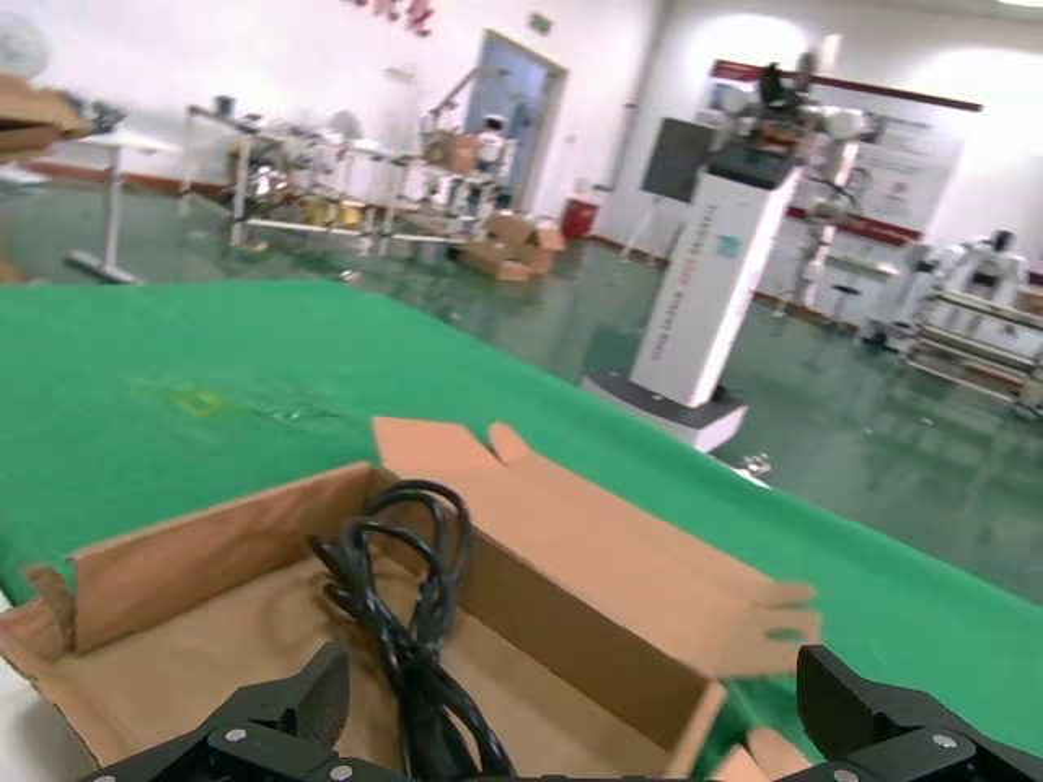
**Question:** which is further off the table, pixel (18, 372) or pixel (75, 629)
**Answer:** pixel (75, 629)

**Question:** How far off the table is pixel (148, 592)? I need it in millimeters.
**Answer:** approx. 25 millimeters

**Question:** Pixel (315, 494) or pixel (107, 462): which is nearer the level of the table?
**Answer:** pixel (107, 462)

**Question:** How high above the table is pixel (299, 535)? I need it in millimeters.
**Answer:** approx. 20 millimeters

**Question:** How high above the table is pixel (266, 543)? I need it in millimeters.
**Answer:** approx. 24 millimeters

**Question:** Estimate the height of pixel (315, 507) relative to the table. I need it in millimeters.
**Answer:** approx. 35 millimeters

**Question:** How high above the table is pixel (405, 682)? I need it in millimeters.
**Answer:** approx. 35 millimeters

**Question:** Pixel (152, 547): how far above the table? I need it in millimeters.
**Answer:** approx. 49 millimeters

